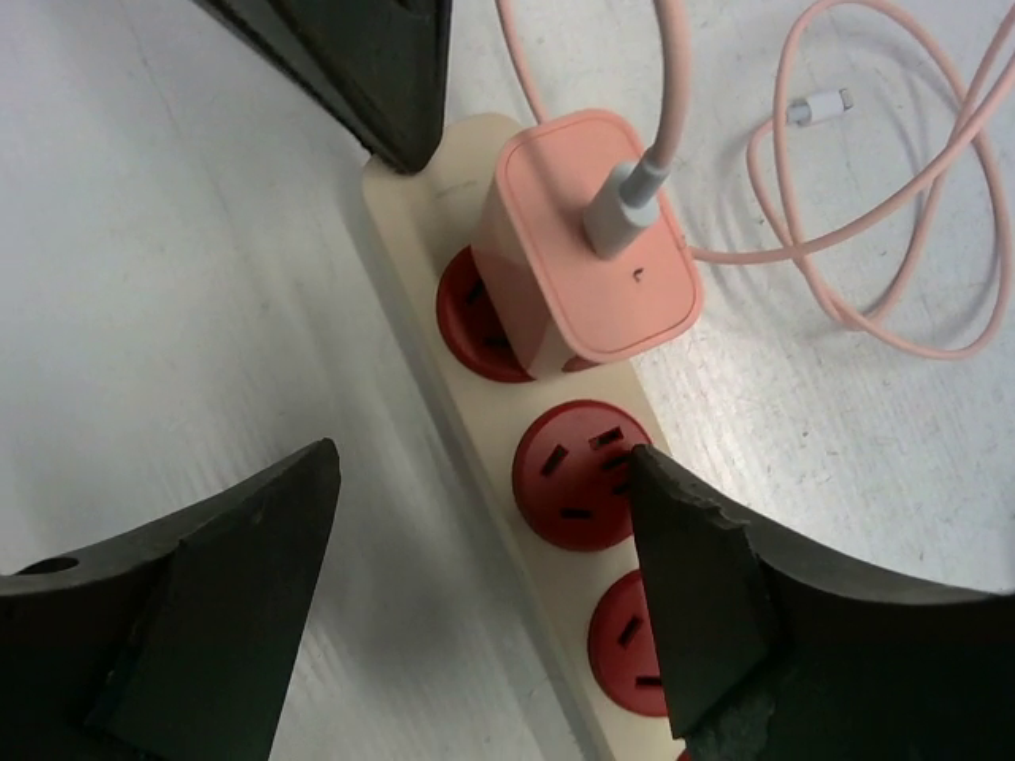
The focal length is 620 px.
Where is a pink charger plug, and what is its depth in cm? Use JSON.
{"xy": [576, 309], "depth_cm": 10.4}
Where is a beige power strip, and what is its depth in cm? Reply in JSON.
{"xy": [424, 214], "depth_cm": 14.7}
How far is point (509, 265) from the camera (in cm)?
11.7
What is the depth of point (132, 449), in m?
0.16
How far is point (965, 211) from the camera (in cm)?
21.1
